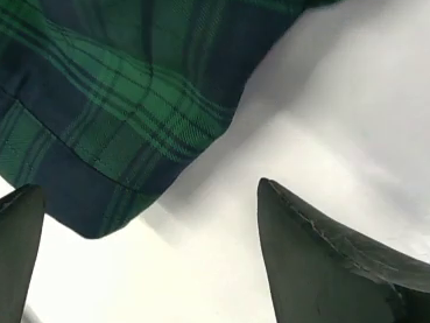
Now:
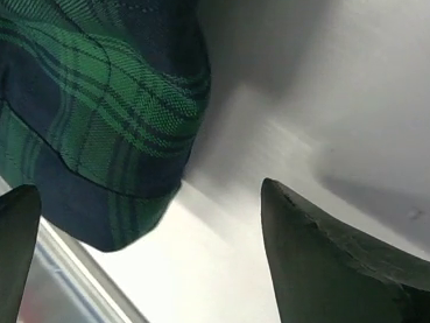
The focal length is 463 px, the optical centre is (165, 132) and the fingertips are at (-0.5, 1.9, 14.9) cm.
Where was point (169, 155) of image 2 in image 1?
[183, 161]
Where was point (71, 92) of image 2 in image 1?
[99, 104]
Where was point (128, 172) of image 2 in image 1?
[145, 171]
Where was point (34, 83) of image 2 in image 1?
[55, 90]
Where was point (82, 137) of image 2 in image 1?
[106, 138]
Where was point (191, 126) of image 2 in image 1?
[208, 142]
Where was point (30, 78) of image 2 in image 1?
[52, 86]
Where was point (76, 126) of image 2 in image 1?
[100, 130]
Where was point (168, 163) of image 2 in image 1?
[176, 168]
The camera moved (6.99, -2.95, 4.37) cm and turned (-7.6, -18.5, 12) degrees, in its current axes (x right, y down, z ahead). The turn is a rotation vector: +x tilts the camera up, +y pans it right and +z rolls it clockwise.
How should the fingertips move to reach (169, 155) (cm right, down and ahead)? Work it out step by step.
Same point in image 1: (183, 161)
Lens distortion: small
With the camera's turn undone = (183, 161) rotated by (7.6, 18.5, -12) degrees = (339, 78)
Disparity in x = 339 − 169 = 170 px
Pixels from centre = 339 − 165 = 174 px
Depth = (focal length × move right − pixels from centre × move ahead) ÷ disparity = (463 × 6.99 − 174 × 4.37) ÷ 170 = (3236.37 − 760.38) ÷ 170 = 2475.99 ÷ 170 = 14.6 cm
Right of the camera = (x − centre x) × depth ÷ focal length = (169 − 165) × 14.6 ÷ 463 = 0.1 cm
Down from the camera = (y − centre y) × depth ÷ focal length = (155 − 132) × 14.6 ÷ 463 = 0.7 cm
From the fingertips = (right, down, depth) − fingertips = (0.1, 0.7, 14.6) − (-0.5, 1.9, 14.9) = (0.6, -1.2, -0.3) cm
If I closed now, would that point be between the fingertips? maybe
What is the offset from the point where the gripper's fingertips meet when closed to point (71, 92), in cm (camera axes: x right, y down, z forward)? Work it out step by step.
Same point in image 1: (99, 104)
Lens distortion: small
With the camera's turn undone = (99, 104) rotated by (7.6, 18.5, -12) degrees = (238, 40)
Disparity in x = 238 − 71 = 167 px
Pixels from centre = 238 − 165 = 73 px
Depth = (focal length × move right − pixels from centre × move ahead) ÷ disparity = (463 × 6.99 − 73 × 4.37) ÷ 167 = (3236.37 − 319.01) ÷ 167 = 2917.36 ÷ 167 = 17.5 cm
Right of the camera = (x − centre x) × depth ÷ focal length = (71 − 165) × 17.5 ÷ 463 = -3.6 cm
Down from the camera = (y − centre y) × depth ÷ focal length = (92 − 132) × 17.5 ÷ 463 = -1.5 cm
From the fingertips = (right, down, depth) − fingertips = (-3.6, -1.5, 17.5) − (-0.5, 1.9, 14.9) = (-3.1, -3.4, 2.6) cm
If I closed now, would that point be between the fingertips? no
